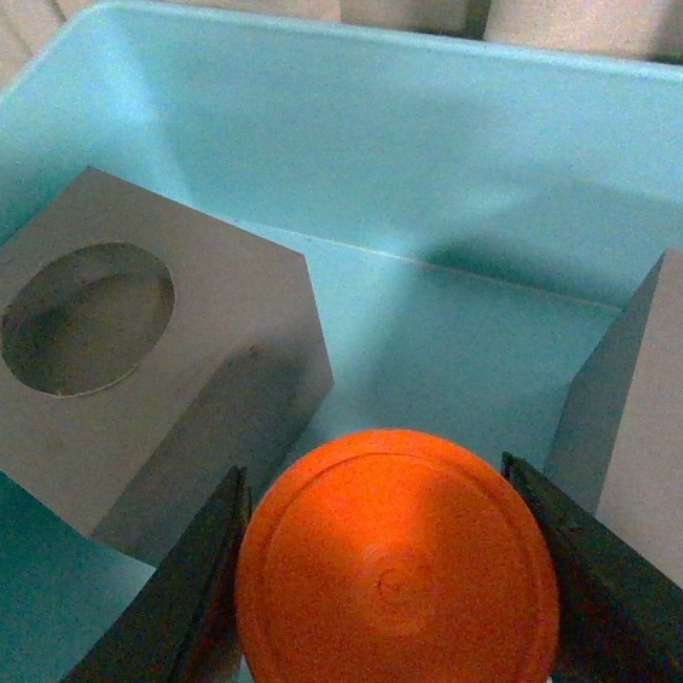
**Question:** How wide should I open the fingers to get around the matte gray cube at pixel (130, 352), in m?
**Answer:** about 0.108 m

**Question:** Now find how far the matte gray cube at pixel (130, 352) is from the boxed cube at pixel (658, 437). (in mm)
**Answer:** about 121 mm

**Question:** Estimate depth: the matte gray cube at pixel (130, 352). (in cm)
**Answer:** about 14.4 cm

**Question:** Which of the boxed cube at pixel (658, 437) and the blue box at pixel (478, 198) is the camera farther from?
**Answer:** the blue box

